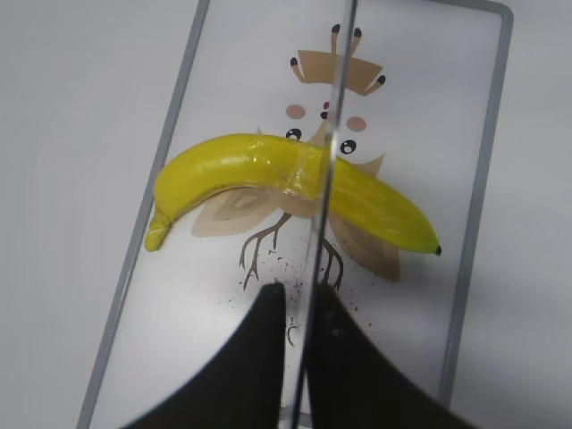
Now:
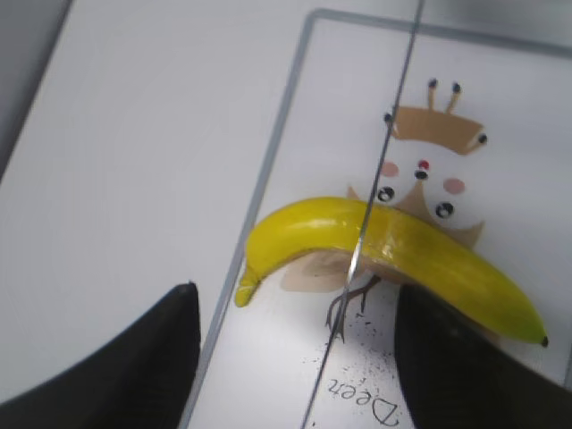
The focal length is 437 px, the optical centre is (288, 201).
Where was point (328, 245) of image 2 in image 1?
[240, 180]
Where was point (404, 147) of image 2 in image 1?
[310, 89]
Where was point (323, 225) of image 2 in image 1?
[235, 161]
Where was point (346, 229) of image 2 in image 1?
[258, 164]
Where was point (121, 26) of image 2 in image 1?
out of view
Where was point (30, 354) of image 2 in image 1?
out of view
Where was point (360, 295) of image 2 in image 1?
[272, 233]
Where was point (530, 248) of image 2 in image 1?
[423, 178]
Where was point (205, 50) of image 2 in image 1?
out of view
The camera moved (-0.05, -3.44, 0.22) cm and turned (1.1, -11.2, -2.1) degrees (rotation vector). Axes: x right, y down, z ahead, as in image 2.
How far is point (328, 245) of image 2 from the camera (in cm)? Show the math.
In image 1: (240, 180)
Lens distortion: small
Without the rotation = (240, 180) rotated by (-1.1, 11.2, 2.1) degrees = (326, 188)
Shift in y = 188 - 245 = -57 px
Pixels from centre = 188 - 201 = -13 px
Depth = (focal length · move down - pixels from centre · move ahead) / shift = (437 · (-3.44) - (-13) · 0.22) / (-57) = (-1503.28 - (-2.86)) / (-57) = -1500.42 / (-57) = 26.3 cm
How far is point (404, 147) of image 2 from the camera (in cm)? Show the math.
In image 1: (310, 89)
Lens distortion: small
Without the rotation = (310, 89) rotated by (-1.1, 11.2, 2.1) degrees = (401, 97)
Shift in y = 97 - 147 = -50 px
Pixels from centre = 97 - 201 = -104 px
Depth = (focal length · move down - pixels from centre · move ahead) / shift = (437 · (-3.44) - (-104) · 0.22) / (-50) = (-1503.28 - (-22.88)) / (-50) = -1480.4 / (-50) = 29.6 cm
